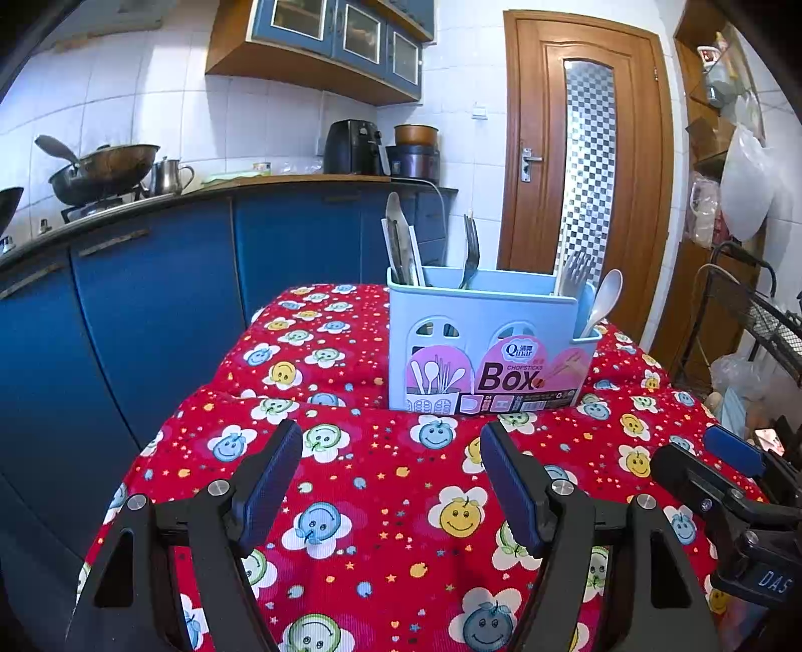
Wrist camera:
[request] is the light blue utensil box thinner than 0.2 m across
Return a boolean.
[reply] true
[request] From the camera's point of view, which is nearer: the white spoon or the wooden door?
[reply] the white spoon
[request] Could you check which is nearer to the camera, the red smiley tablecloth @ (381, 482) or the metal fork?
[reply] the red smiley tablecloth
